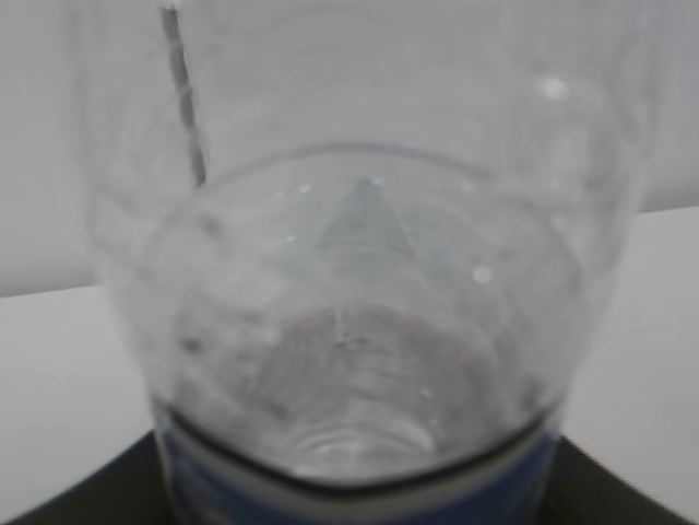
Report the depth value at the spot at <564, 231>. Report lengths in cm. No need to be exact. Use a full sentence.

The camera is separated from the spot at <564, 231> by 33 cm.

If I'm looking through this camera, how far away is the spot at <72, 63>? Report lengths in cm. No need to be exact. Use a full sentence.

The distance between the lens and the spot at <72, 63> is 28 cm.

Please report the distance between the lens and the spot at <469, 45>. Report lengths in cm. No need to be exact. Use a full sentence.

The distance between the lens and the spot at <469, 45> is 30 cm.

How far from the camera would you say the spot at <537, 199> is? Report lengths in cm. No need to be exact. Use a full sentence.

The spot at <537, 199> is at a depth of 36 cm.

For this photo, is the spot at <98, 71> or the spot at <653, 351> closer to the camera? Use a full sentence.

In this photo, of the spot at <98, 71> and the spot at <653, 351>, the one closer to the camera is the spot at <653, 351>.

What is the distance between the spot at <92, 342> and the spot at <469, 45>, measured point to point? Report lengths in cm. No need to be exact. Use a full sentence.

A straight line from the spot at <92, 342> to the spot at <469, 45> would be 25 cm long.

